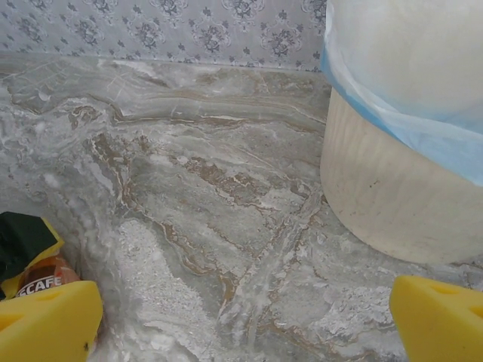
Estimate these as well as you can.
Q1. the depth at the cream-white bin @ column 392, row 196?
A1. 21.9 cm.

Q2. How far are the pincers' tips from the orange-labelled bottle @ column 38, row 281?
A2. 28.9 cm.

Q3. Left/right offset of the cream-white bin @ column 392, row 196 with respect to the end effector?
A3. Right: 11.2 cm.

